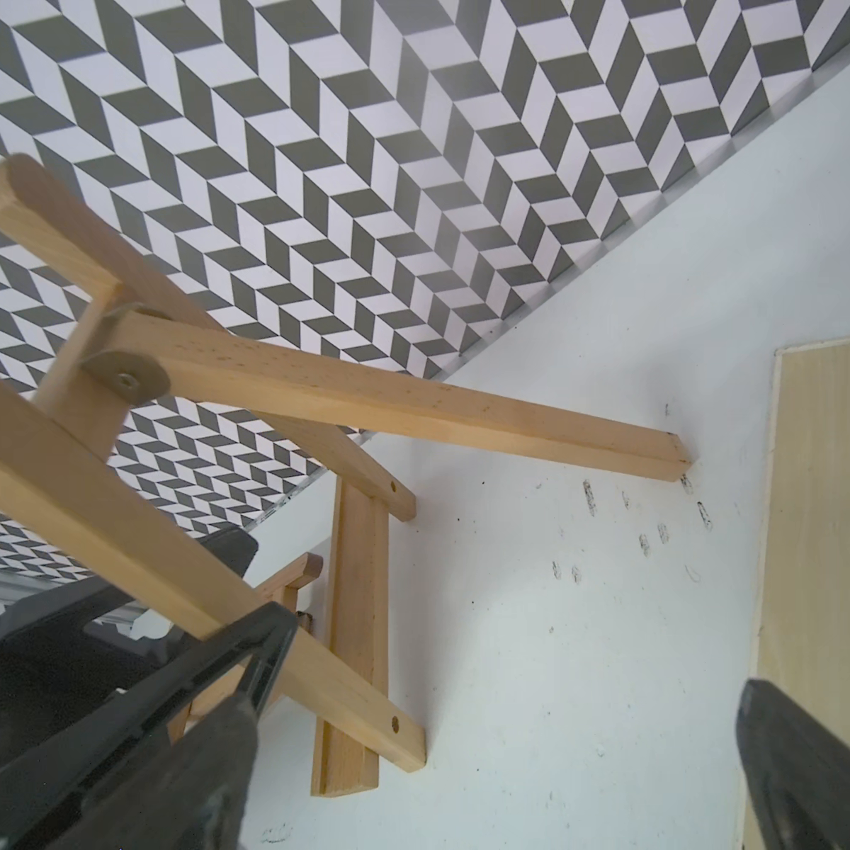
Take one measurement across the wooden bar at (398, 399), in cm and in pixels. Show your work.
Real span ≈ 2.1 cm
Edge pixels: (391, 433), (404, 375)
Apparent span = sqrt((404 - 391)^2 + (433 - 375)^2) = 59 px
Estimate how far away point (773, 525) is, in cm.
19.7
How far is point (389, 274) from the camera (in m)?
0.37
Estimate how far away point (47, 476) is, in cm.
12.3
